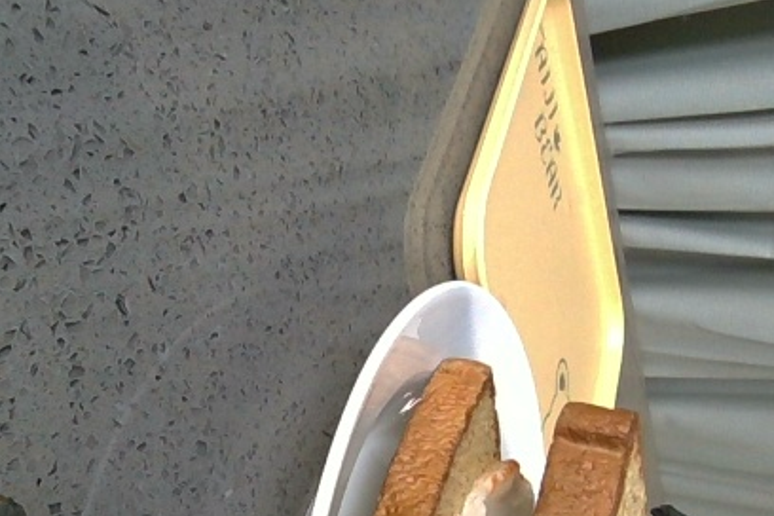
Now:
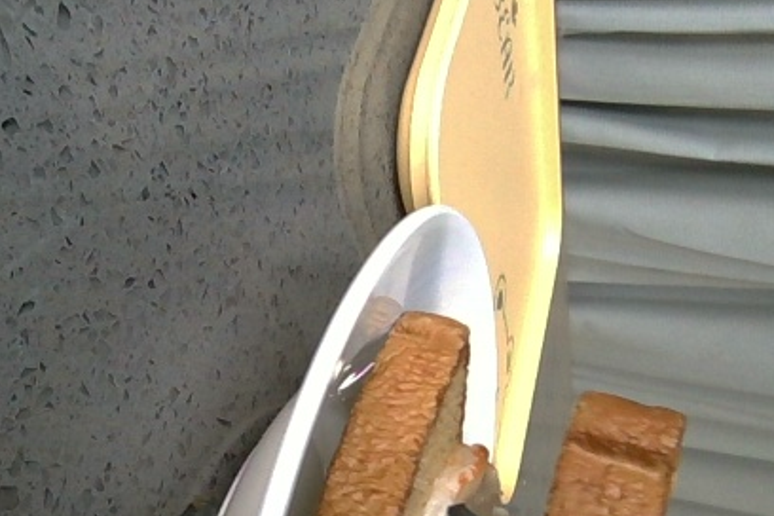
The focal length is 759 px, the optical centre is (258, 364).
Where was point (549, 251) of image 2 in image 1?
[613, 342]
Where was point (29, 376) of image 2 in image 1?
[212, 374]
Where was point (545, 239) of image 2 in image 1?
[608, 331]
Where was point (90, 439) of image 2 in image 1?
[242, 420]
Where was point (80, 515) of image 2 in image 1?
[236, 466]
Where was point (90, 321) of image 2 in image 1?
[244, 347]
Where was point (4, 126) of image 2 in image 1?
[205, 233]
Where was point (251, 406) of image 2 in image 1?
hidden
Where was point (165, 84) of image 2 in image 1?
[288, 208]
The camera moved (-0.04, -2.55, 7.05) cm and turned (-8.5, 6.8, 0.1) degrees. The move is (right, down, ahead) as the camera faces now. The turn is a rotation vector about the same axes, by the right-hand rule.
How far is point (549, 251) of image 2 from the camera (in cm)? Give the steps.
Same point in image 1: (613, 342)
Lens distortion: small
With the camera's turn undone = (613, 342) rotated by (8.5, -6.8, -0.1) degrees = (513, 231)
Shift in x = 513 - 549 = -36 px
Pixels from centre = 513 - 258 = 255 px
Depth = (focal length * move right - pixels from centre * move ahead) / shift = (759 * (-0.04) - 255 * 7.05) / (-36) = (-30.36 - 1797.75) / (-36) = -1828.11 / (-36) = 50.8 cm
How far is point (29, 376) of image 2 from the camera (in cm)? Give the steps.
Same point in image 1: (212, 374)
Lens distortion: small
With the camera's turn undone = (212, 374) rotated by (8.5, -6.8, -0.1) degrees = (119, 260)
Shift in y = 260 - 376 = -116 px
Pixels from centre = 260 - 364 = -104 px
Depth = (focal length * move down - pixels from centre * move ahead) / shift = (759 * (-2.55) - (-104) * 7.05) / (-116) = (-1935.45 - (-733.2)) / (-116) = -1202.25 / (-116) = 10.4 cm
